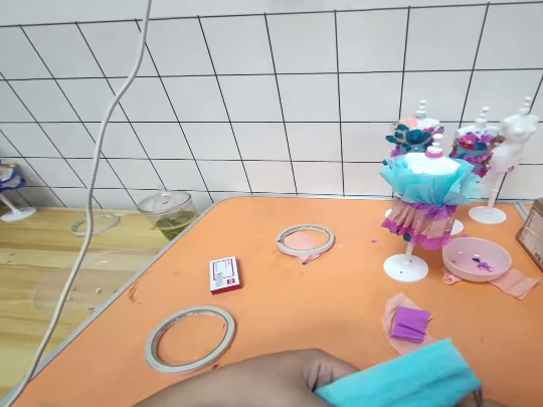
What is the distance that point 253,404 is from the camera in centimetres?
21.2

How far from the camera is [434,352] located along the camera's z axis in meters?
0.204

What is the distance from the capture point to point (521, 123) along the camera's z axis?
362 millimetres

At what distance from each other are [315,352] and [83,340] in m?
0.301

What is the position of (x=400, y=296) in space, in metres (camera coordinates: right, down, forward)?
(0.158, 0.151, 0.359)

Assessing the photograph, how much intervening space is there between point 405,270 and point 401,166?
0.218 metres

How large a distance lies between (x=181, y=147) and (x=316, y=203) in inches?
12.02

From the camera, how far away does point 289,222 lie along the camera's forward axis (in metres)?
0.588

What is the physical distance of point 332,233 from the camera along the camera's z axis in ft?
1.733

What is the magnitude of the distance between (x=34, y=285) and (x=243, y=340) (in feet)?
1.395

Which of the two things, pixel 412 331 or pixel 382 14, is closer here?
pixel 412 331

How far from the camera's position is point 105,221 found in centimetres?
80.1

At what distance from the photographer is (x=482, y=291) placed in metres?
0.360

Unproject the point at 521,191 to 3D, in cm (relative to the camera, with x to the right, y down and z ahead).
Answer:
(47.4, -2.9, 50.7)

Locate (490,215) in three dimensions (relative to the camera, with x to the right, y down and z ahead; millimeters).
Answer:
(390, 30, 491)

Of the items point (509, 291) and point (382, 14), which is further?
point (382, 14)

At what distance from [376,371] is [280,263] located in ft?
0.914

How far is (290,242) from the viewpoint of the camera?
0.519 meters

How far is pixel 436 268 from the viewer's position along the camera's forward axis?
408 millimetres

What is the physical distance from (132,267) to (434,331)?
1.637ft

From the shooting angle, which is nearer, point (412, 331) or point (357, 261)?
point (412, 331)
